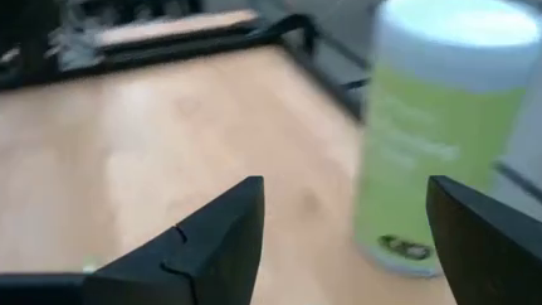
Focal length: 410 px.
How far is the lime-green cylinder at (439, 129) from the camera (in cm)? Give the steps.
True size: about 9.7 cm
Opposite edges: (366, 102), (501, 153)
Size in the image = sqrt((501 - 366)^2 + (153 - 102)^2) = 144 px
Distance from the camera = focal length * true size / size in the image = 410 * 9.7 / 144 = 27.6 cm
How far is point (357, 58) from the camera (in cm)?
261.7
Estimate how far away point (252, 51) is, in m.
0.69
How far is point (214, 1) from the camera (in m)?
3.22
